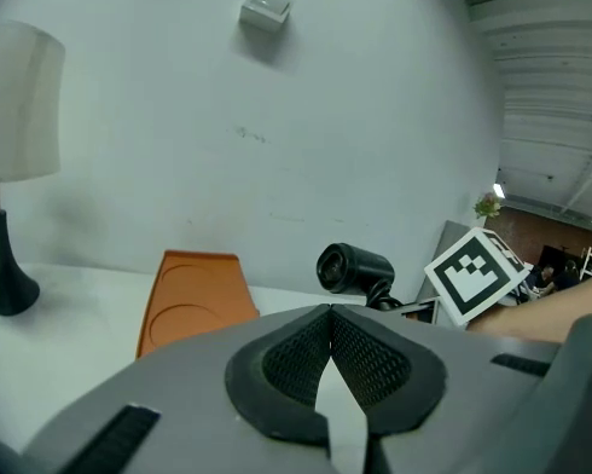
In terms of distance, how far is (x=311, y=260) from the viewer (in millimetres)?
471

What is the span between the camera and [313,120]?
34.6cm

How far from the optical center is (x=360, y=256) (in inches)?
9.29

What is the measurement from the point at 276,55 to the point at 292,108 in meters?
0.120

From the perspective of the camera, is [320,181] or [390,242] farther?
[390,242]

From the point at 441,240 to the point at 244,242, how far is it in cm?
90.3

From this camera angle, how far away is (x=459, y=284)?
0.117 m

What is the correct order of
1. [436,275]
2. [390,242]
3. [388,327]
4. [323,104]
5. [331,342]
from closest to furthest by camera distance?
[388,327] < [331,342] < [436,275] < [323,104] < [390,242]

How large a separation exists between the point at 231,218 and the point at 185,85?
0.873ft

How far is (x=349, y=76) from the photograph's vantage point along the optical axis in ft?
1.072

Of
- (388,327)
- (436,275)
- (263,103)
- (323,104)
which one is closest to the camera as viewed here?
(388,327)

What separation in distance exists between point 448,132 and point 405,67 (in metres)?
0.370

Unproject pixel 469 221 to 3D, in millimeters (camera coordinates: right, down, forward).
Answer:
(1151, -73, 887)

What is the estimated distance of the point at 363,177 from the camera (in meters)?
0.443

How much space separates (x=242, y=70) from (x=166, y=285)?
1.263ft

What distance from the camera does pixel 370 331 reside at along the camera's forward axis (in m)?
0.073

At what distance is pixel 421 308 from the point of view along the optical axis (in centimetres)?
15.8

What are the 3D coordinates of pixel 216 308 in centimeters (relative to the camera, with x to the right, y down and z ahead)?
(-10.6, 9.5, 23.4)

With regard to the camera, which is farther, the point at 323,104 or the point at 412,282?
the point at 412,282

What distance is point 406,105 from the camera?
0.407m

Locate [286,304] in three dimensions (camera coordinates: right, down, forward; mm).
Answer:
(-22, 147, 397)

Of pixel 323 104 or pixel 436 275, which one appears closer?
pixel 436 275

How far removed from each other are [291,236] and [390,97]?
0.479 meters
